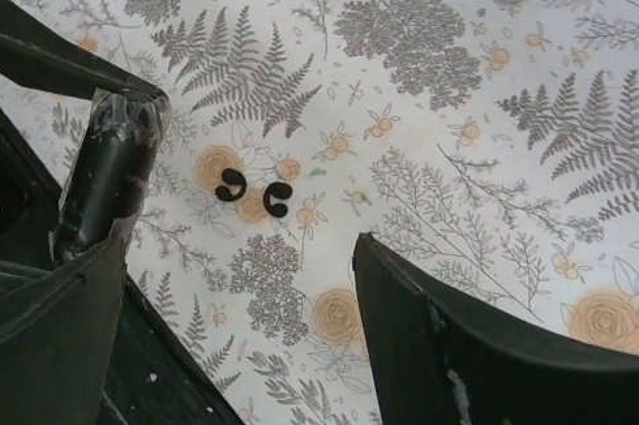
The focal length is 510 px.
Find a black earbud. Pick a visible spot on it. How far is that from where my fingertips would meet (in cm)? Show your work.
Where the fingertips would meet: pixel (239, 249), depth ≈ 14.9 cm
Black earbud: pixel (231, 176), depth ≈ 40.1 cm
Forward = object depth − fingertip depth = 40.1 − 14.9 = 25.2 cm
Right of the fingertips ≈ -0.9 cm
Down from the fingertips ≈ -2.4 cm
Straight-line distance = √(forward² + right² + down²) = √(25.2² + (-0.9)² + (-2.4)²) = 25.3 cm
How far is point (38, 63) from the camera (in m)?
0.177
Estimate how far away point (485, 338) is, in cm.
7.7
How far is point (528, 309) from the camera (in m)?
0.343
